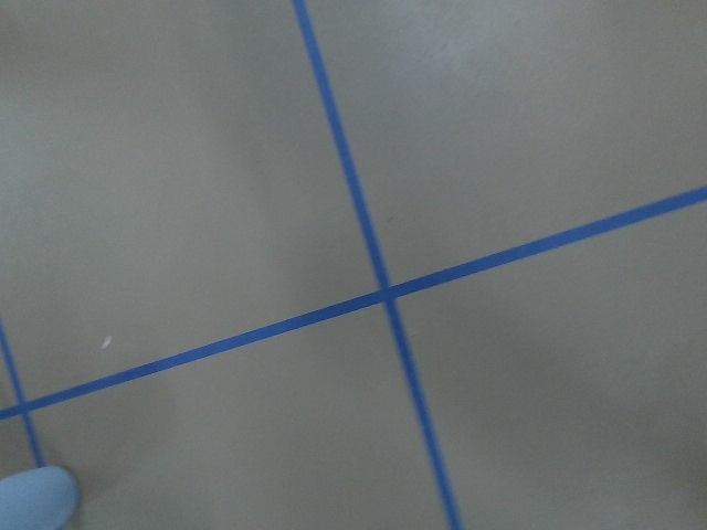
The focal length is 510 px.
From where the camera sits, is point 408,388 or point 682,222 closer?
point 682,222

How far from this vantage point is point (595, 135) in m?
0.372

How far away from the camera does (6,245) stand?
1.680 feet

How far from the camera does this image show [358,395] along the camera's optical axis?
16.85 inches

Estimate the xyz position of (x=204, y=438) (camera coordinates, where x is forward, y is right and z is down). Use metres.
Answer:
(0.467, -0.137, 0.161)

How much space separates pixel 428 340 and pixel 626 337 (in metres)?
0.146

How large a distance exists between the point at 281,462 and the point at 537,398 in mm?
224

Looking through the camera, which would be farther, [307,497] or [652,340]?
[307,497]

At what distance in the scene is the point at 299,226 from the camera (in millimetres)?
432

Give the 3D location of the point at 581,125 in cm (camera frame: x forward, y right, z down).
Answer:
(37.4, 16.6, -10.1)

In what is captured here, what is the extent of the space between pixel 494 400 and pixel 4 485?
1.407 ft

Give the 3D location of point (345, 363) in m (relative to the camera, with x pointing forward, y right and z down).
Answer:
(0.429, -0.008, 0.085)

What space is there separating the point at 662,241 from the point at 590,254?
0.159ft

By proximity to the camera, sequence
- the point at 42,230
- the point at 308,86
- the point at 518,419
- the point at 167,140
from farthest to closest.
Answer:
the point at 42,230, the point at 167,140, the point at 308,86, the point at 518,419

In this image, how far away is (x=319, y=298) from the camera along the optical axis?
43.2 centimetres

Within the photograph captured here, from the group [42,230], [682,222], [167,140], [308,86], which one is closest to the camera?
[682,222]

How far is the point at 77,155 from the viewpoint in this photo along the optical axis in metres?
0.484

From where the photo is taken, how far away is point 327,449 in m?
0.437

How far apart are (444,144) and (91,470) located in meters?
0.454

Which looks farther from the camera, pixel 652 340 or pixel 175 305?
pixel 175 305

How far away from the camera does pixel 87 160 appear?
481 millimetres

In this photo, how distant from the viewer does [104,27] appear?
1.538ft

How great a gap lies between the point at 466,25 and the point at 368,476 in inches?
14.58
